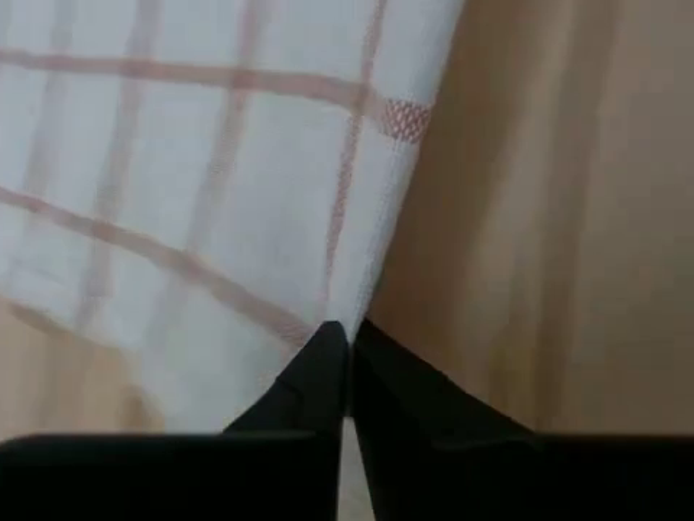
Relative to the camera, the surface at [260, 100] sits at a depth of 143 mm.
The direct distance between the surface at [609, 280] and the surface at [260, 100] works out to 106 mm.
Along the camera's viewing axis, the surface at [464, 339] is 122 mm out.
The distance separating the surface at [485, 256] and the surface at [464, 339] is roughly 22 mm.
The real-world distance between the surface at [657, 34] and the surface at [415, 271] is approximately 72 mm.
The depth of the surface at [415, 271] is 127 mm.
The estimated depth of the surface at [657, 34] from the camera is 103 mm.
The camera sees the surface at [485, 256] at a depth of 119 mm.
